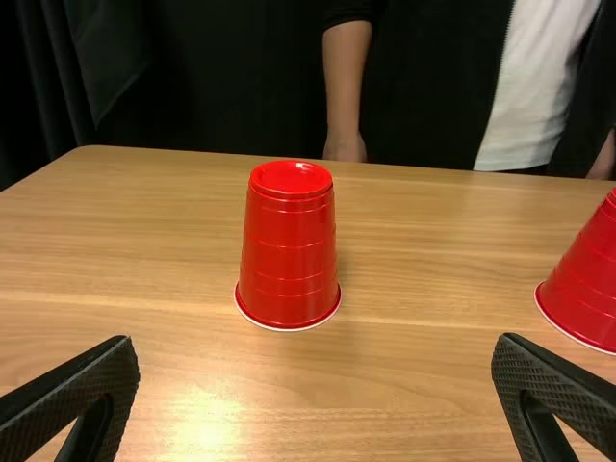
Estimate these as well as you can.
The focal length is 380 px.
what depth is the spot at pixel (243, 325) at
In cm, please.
around 30.0cm
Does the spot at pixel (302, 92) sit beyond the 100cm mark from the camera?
no
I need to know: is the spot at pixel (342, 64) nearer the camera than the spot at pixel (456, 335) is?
no
